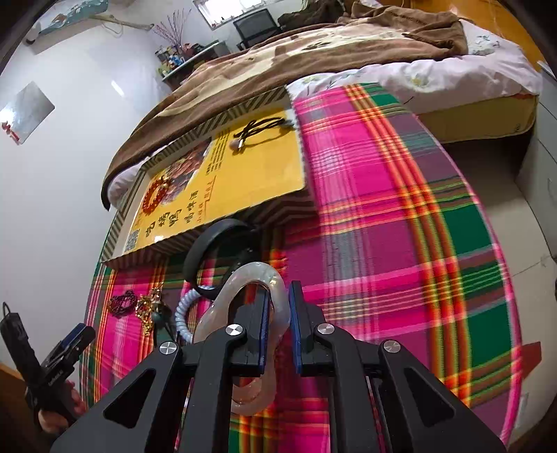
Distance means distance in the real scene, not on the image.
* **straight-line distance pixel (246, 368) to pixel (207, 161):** 29.2 centimeters
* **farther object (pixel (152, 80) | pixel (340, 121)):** pixel (152, 80)
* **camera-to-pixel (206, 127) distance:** 32.2 centimeters
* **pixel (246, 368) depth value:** 6.2 centimeters
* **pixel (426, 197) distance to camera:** 13.8 centimeters
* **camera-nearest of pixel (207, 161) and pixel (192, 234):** pixel (192, 234)
